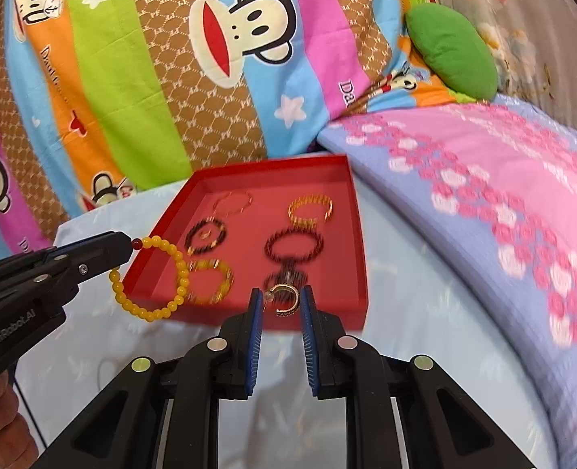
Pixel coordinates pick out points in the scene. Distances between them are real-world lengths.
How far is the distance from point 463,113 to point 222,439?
708 mm

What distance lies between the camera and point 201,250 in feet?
0.99

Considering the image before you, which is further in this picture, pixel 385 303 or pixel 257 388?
pixel 385 303

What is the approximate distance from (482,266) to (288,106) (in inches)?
14.94

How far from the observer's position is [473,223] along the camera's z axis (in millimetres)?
216

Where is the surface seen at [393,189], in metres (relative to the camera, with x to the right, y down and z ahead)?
(0.128, -0.054, 0.284)

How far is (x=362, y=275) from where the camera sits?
199 millimetres

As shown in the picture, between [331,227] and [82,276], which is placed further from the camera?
[331,227]

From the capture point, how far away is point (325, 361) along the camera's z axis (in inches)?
2.83

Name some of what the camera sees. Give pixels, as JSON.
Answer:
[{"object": "small gold ring", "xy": [287, 298]}, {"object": "yellow bead bracelet", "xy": [163, 282]}, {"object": "red tray", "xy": [356, 226]}]

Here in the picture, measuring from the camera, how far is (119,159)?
38.1 centimetres

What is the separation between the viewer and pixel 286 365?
18.8 centimetres

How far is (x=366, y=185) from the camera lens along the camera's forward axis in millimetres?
349

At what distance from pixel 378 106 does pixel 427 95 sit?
16.1 cm

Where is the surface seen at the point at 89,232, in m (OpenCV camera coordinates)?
(-0.403, -0.004, 0.393)

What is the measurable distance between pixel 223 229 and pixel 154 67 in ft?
1.02

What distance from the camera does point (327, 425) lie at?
0.476ft

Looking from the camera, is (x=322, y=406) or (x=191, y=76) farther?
(x=191, y=76)
